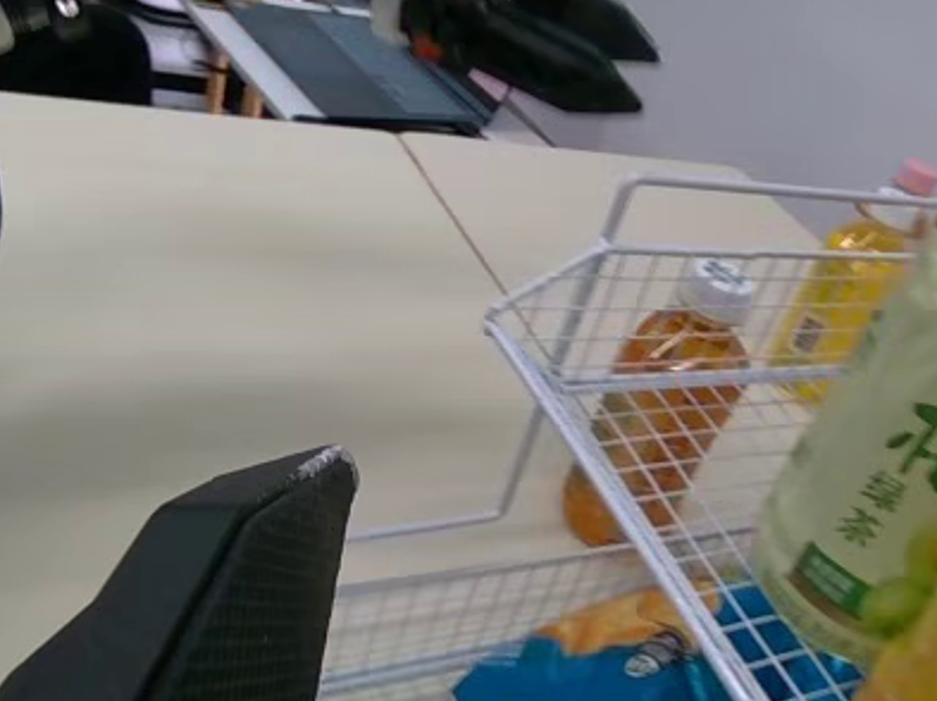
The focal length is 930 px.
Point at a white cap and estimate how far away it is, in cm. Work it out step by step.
Position in the image: (711, 289)
Edge pixels: (688, 275), (750, 306)
Size in the image = √((750 - 688)² + (306 - 275)²) = 69 px
Physical size ≈ 3.0 cm
Distance = focal length × physical size / size in the image = 930 × 3.0 / 69 = 40.4 cm
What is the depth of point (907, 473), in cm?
22.0
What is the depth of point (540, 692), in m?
0.33
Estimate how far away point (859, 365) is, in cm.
23.3
